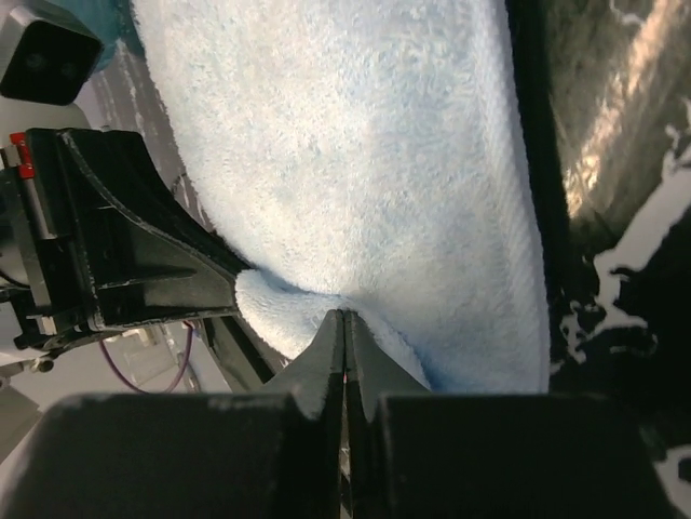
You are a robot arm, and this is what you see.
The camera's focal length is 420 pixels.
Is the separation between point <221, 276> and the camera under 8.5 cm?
nope
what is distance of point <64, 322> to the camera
20.4 cm
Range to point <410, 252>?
10.5 cm
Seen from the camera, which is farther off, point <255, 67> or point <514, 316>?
point <255, 67>
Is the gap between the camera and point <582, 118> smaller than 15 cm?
yep
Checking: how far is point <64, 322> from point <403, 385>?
19.3 cm
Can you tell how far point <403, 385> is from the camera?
8.2 cm
